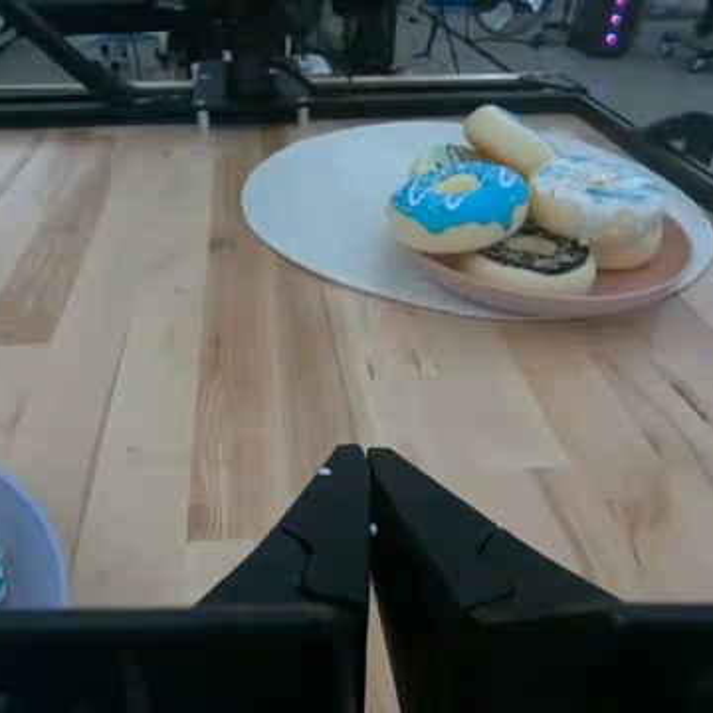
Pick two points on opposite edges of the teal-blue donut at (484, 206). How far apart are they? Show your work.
True span ≈ 7.9 cm
Edges: (393, 199), (527, 195)
Apparent span = sqrt((527 - 393)^2 + (199 - 195)^2) = 134 px
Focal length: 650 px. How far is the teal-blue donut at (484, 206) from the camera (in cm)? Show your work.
Distance = focal length * true span / apparent span = 650 * 7.9 / 134 = 38.3 cm
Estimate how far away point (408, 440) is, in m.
0.309
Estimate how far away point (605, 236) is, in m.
0.375
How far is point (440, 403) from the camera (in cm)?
33.0
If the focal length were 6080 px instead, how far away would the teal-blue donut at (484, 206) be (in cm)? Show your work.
Distance = focal length * true span / apparent span = 6080 * 7.9 / 134 = 358.4 cm
